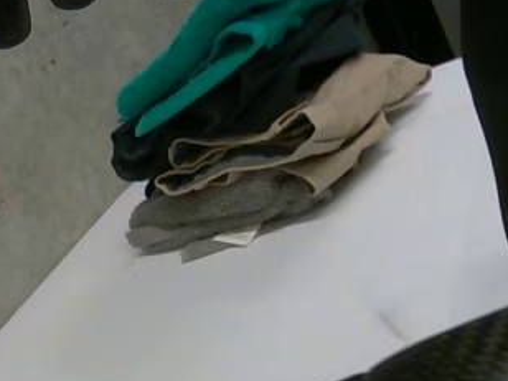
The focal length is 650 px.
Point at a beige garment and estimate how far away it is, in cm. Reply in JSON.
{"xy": [343, 117], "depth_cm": 53.1}
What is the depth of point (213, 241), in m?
0.61
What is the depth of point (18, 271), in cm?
80.5
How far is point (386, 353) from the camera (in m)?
0.37
